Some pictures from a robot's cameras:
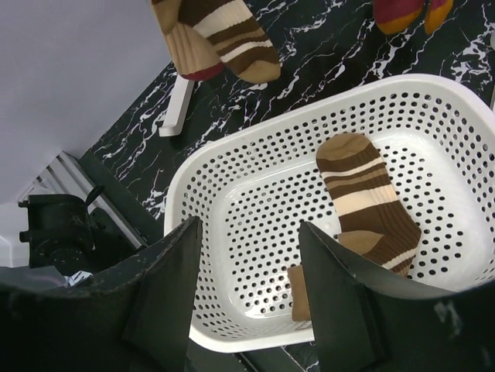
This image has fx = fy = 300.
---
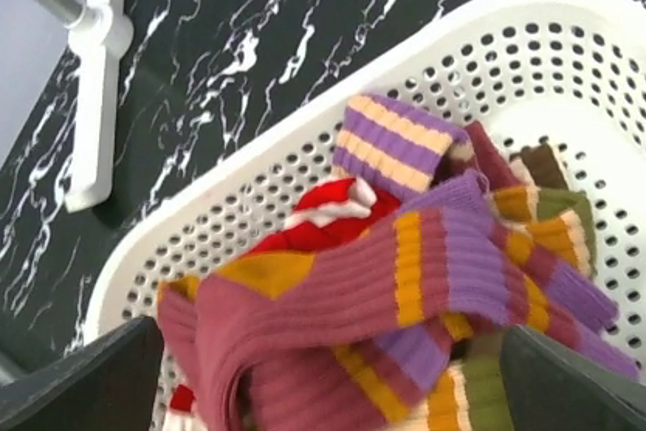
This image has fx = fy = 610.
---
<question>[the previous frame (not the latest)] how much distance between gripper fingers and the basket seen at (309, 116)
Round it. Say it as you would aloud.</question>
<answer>twenty-five centimetres</answer>
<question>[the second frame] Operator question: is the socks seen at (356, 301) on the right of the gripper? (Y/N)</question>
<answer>Y</answer>
